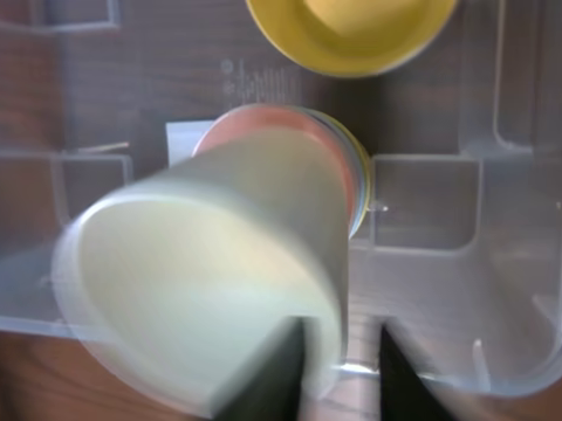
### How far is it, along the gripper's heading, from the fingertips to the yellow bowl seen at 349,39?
The yellow bowl seen at 349,39 is 0.195 metres ahead.

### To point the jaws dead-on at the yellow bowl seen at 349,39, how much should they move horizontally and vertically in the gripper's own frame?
Move 0.007 metres right and 0.069 metres up.

